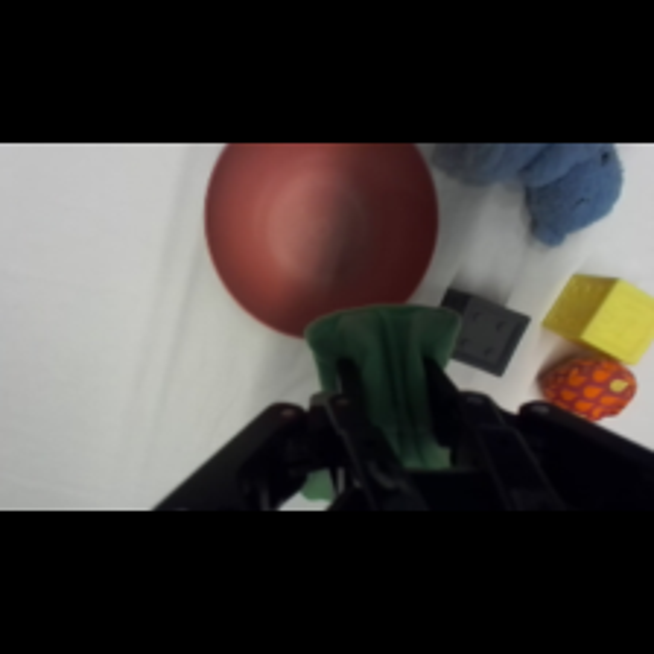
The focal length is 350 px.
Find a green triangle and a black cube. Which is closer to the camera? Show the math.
Green triangle: at (386, 366), depth ≈ 14.4 cm
Black cube: at (483, 334), depth ≈ 29.6 cm
Comparison: 14.4 < 29.6
Closer: green triangle
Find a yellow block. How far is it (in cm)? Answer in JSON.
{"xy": [602, 313], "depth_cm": 28.9}
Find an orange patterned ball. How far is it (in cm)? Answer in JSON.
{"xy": [585, 383], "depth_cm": 30.6}
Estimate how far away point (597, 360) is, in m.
0.31
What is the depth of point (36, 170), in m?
0.31
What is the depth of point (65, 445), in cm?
36.3
